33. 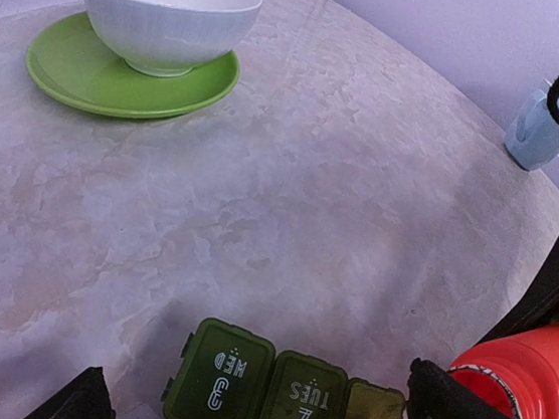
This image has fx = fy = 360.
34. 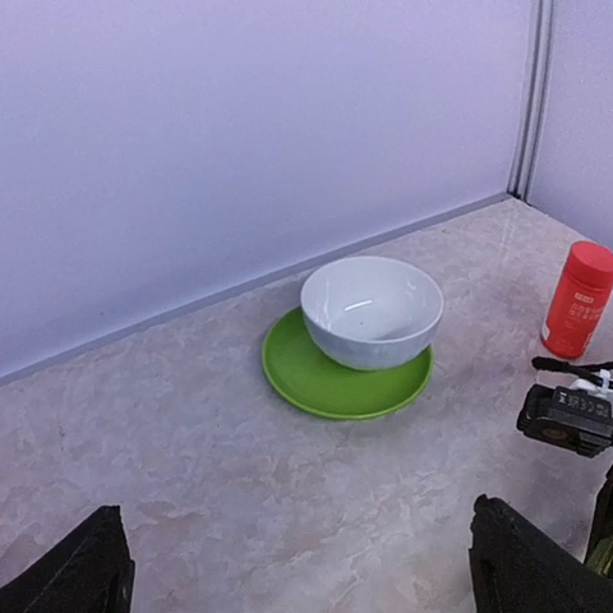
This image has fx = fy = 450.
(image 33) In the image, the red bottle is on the right.
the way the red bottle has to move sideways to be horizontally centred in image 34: left.
